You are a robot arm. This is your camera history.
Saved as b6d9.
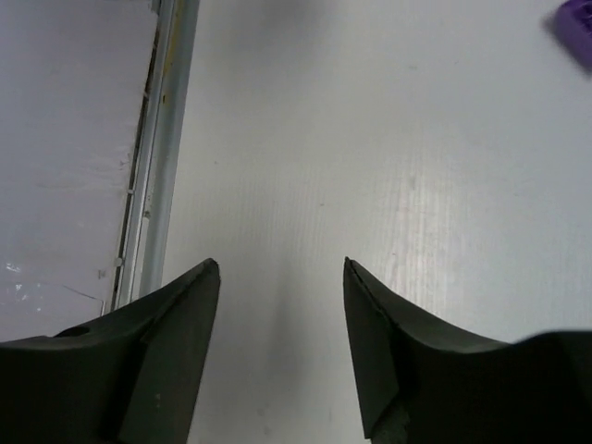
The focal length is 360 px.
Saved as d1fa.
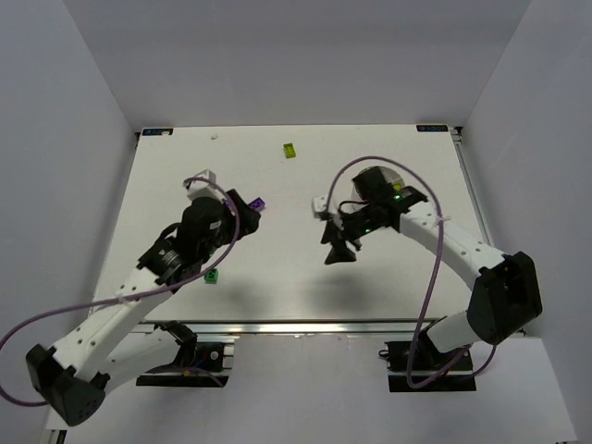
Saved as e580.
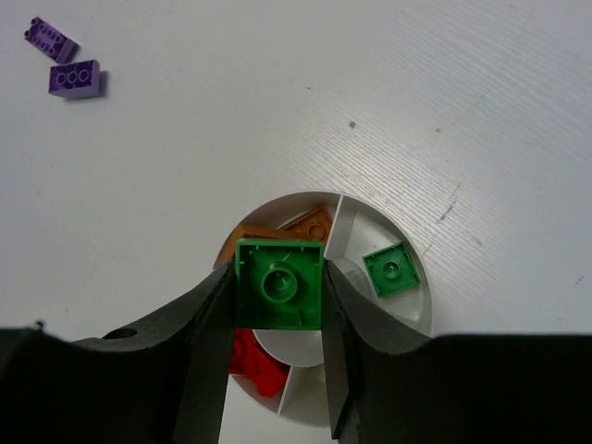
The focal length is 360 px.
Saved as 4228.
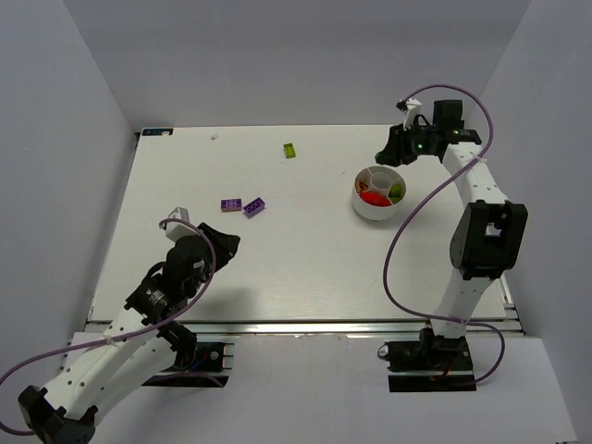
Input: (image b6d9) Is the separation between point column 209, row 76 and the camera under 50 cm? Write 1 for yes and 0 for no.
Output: 1
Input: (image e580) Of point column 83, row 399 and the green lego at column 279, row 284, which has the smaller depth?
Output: Point column 83, row 399, by the look of it.
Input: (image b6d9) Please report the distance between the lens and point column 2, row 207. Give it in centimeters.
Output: Estimated at 33.9 cm.
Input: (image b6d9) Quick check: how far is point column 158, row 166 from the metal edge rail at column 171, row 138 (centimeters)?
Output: Approximately 2.8 cm.
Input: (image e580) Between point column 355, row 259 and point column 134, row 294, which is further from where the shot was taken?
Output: Point column 134, row 294 is the farther one.
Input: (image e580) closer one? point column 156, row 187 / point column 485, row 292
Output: Point column 485, row 292 is the nearer one.
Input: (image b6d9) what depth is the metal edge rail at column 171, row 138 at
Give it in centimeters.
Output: That's 33.2 cm.
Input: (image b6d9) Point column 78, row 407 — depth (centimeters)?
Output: Close to 5.7 cm.
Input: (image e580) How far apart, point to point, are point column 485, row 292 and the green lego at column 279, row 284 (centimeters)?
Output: 22.0 cm
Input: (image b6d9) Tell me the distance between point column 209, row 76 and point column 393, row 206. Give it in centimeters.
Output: Just about 20.6 cm.
